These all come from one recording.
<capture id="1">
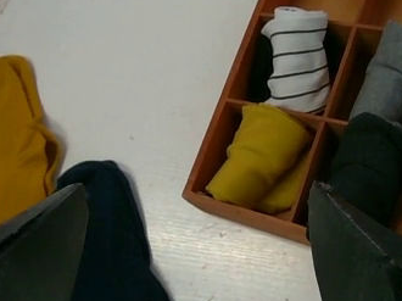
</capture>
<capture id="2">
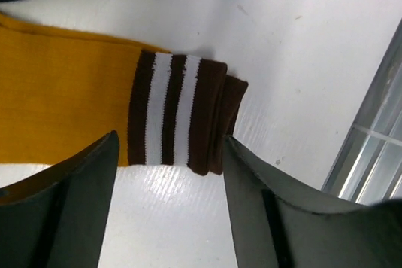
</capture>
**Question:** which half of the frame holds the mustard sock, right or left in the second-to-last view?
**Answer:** Right

